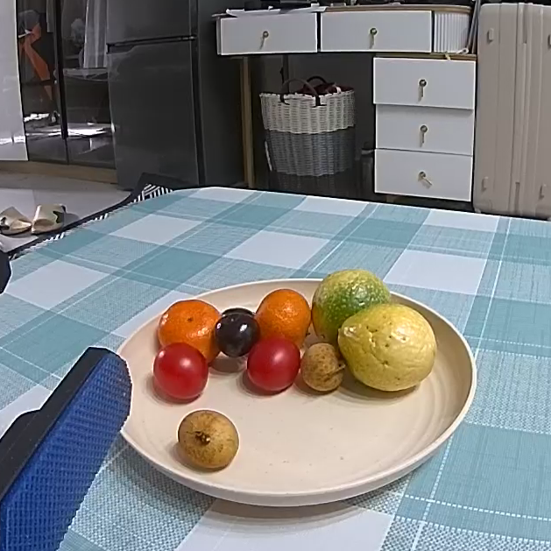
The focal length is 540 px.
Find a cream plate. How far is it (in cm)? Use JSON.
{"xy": [398, 468], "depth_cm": 18.3}
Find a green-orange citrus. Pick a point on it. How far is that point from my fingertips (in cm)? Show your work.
Where the fingertips would meet: pixel (356, 355), depth ≈ 12.9 cm
Green-orange citrus: pixel (348, 297), depth ≈ 28.9 cm
Ahead = object depth - fingertip depth = 28.9 - 12.9 = 16.0 cm
Right of the fingertips ≈ -0.3 cm
Down from the fingertips ≈ 1.2 cm
Distance = √(ahead² + right² + down²) = √(16.0² + (-0.3)² + 1.2²) = 16.0 cm
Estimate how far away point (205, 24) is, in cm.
182.5
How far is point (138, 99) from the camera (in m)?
1.968
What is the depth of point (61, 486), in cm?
6.9
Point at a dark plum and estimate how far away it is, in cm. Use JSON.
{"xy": [236, 333], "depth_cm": 26.9}
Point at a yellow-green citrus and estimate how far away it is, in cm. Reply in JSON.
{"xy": [385, 347], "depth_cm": 24.7}
